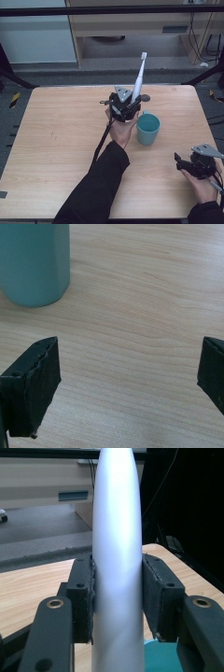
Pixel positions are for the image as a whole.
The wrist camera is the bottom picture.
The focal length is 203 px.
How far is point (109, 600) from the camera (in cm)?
9.2
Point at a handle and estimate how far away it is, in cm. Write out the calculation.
Location: (118, 564)
Endpoints: (93, 560), (141, 560)
Apparent size = 141 − 93 = 48 px
Real size ≈ 2.3 cm
Depth = focal length × real size / apparent size = 203 × 2.3 / 48 = 9.7 cm
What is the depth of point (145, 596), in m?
0.094
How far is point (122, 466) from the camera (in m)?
0.097
